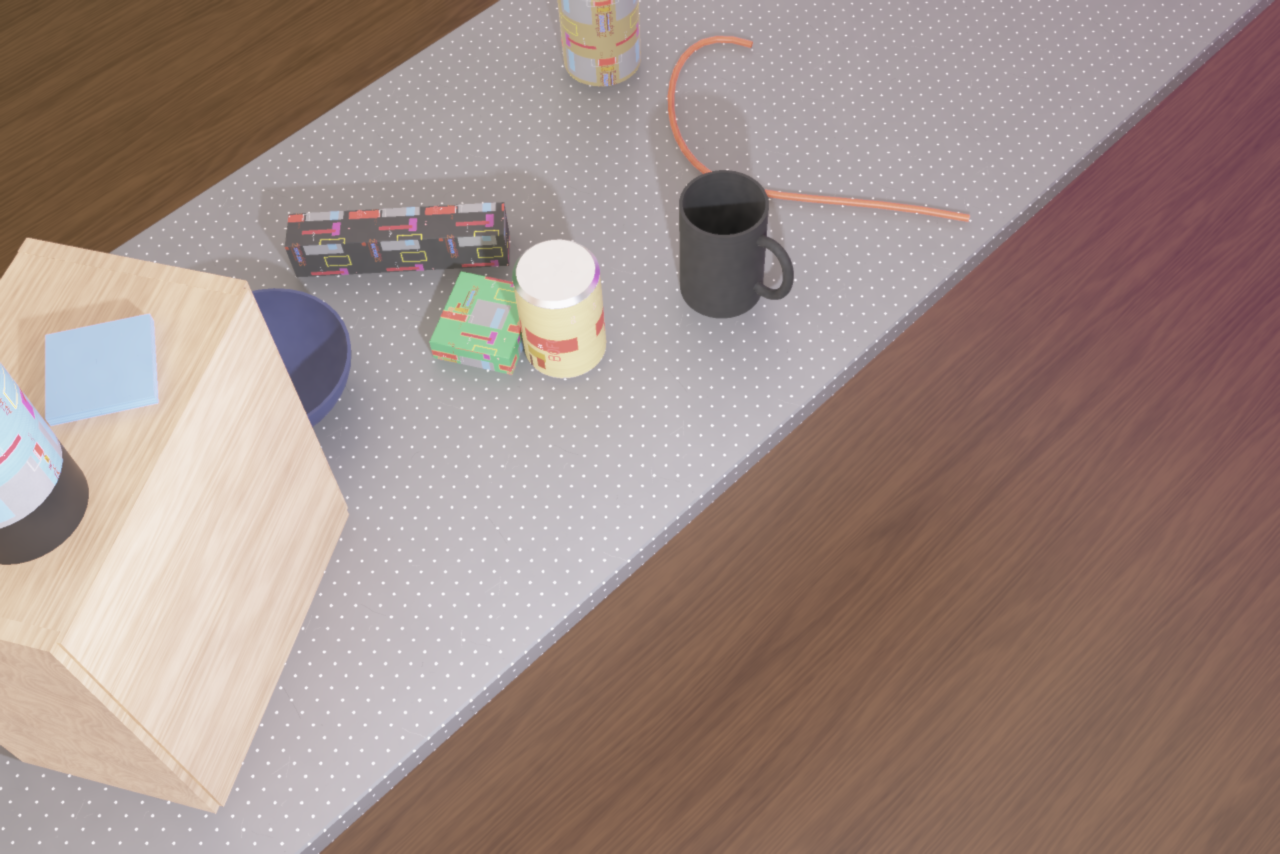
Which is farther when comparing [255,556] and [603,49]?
[603,49]

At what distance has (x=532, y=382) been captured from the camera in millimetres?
1190

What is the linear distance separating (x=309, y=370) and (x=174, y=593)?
1.250 ft

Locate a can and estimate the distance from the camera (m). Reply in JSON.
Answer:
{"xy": [560, 308], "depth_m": 1.101}

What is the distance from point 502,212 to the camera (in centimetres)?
123.8

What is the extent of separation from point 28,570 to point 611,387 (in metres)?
0.546

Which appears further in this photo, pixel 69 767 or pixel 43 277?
pixel 69 767

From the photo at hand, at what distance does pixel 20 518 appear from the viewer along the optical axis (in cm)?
73.2

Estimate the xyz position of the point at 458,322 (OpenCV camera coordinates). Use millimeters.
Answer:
(-163, -94, 1195)

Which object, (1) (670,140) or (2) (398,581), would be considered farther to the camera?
(1) (670,140)

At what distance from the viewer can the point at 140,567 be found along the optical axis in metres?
0.803

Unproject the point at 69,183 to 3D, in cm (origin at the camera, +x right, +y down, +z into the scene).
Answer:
(-112.2, -47.9, 261.8)

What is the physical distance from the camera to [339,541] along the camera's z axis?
110.9 centimetres

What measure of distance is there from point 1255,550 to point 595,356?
1.401 metres

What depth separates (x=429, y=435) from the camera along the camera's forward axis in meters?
1.163

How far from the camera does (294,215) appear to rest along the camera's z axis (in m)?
1.244

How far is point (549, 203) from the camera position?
51.31 inches

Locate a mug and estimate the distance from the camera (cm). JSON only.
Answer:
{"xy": [727, 261], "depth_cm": 115.2}

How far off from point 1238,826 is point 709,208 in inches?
50.61
